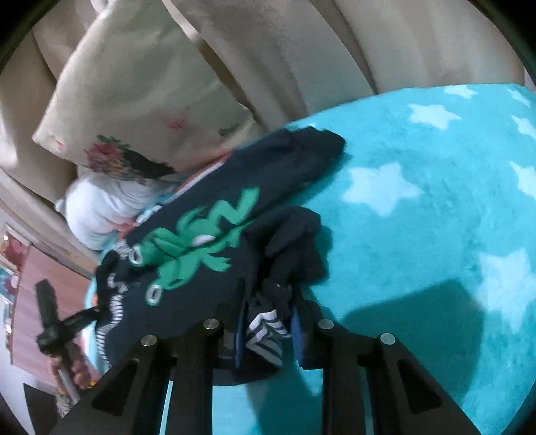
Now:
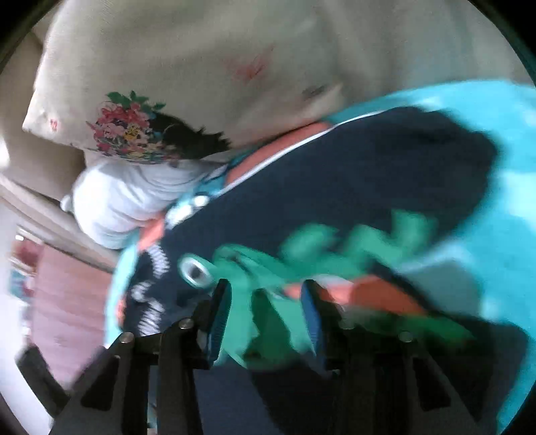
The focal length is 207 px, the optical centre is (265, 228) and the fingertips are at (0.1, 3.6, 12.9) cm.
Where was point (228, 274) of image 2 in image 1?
[150, 252]
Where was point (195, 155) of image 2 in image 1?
[154, 176]
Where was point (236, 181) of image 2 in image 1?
[177, 193]
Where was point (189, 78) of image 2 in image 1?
[142, 128]
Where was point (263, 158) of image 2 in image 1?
[196, 178]
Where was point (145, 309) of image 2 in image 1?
[113, 294]
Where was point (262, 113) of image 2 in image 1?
[191, 148]
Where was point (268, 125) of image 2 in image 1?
[198, 156]
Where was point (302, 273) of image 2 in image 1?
[188, 239]
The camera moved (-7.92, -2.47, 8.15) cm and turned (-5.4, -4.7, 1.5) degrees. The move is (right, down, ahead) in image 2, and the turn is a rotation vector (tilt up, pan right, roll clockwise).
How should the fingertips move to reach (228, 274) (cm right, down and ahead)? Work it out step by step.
Match in image 1: (150, 252)
Lens distortion: too large to triangulate
Depth ≈ 15.6 cm
Right of the camera = (x - centre x) * depth / focal length = (228 - 265) * 15.6 / 207 = -2.8 cm
Down from the camera = (y - centre y) * depth / focal length = (274 - 228) * 15.6 / 207 = 3.5 cm
From the fingertips = (right, down, depth) - fingertips = (-2.8, 3.5, 15.6) - (0.1, 3.6, 12.9) = (-2.9, -0.1, 2.7) cm
Between the fingers? no
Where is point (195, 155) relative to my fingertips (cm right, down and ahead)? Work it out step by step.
Match in image 1: (154, 176)
Lens distortion: too large to triangulate
Depth ≈ 21.3 cm
Right of the camera ≈ -8.0 cm
Down from the camera ≈ -8.3 cm
From the fingertips = (right, down, depth) - fingertips = (-8.0, -8.3, 21.3) - (0.1, 3.6, 12.9) = (-8.1, -11.9, 8.4) cm
Between the fingers? no
